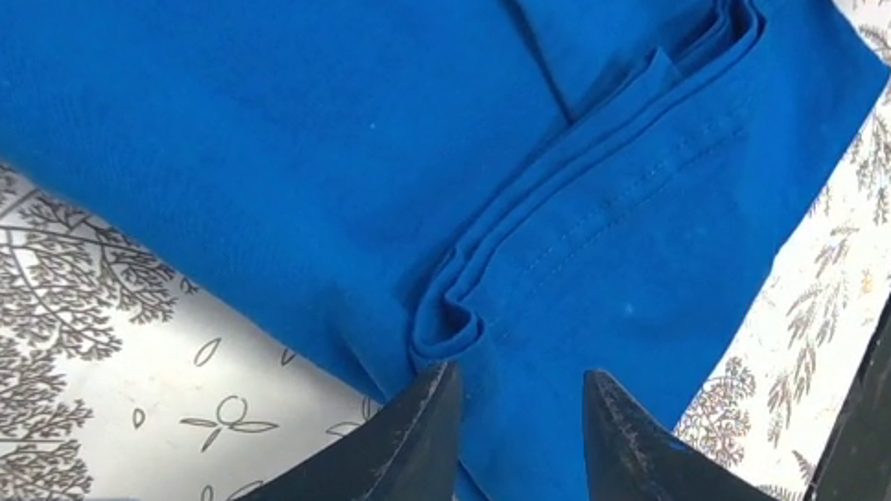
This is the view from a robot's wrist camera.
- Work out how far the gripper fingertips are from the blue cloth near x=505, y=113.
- Approximately 8.1 cm
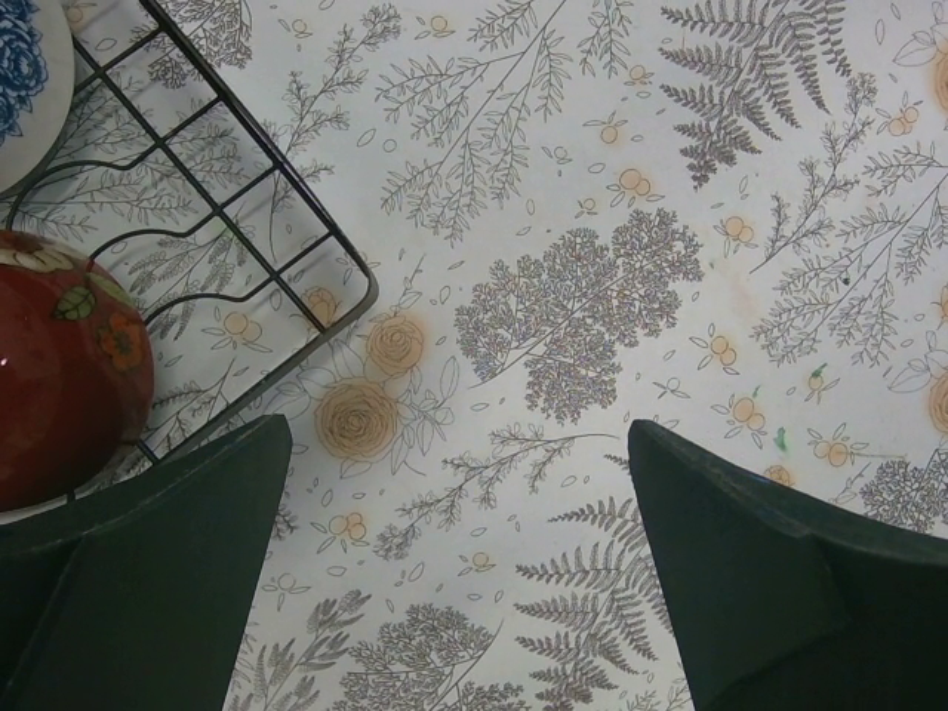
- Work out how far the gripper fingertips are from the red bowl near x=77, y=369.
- Approximately 14.4 cm
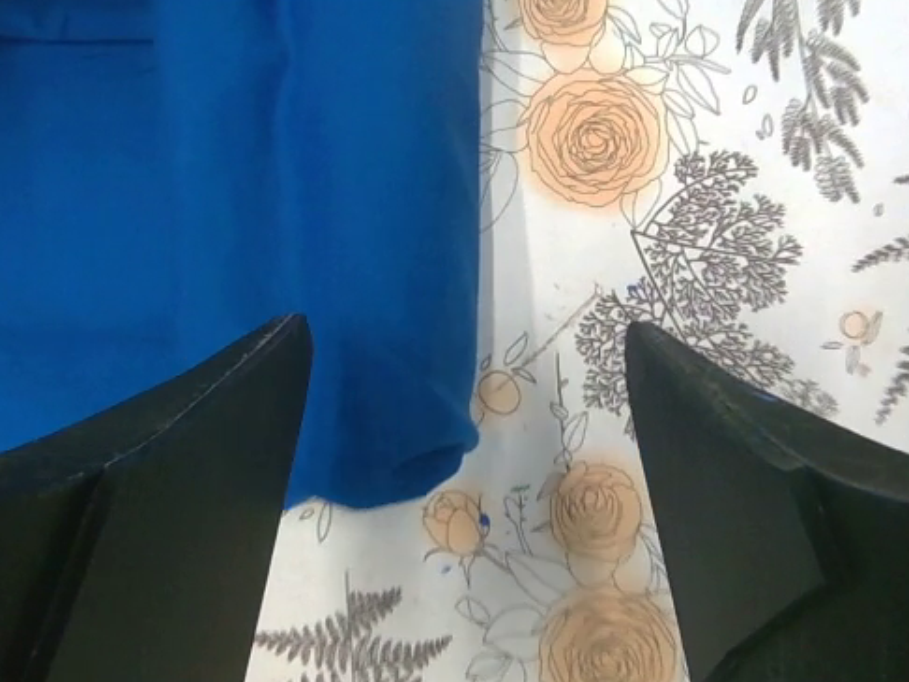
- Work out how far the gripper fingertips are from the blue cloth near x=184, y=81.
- Approximately 10.5 cm
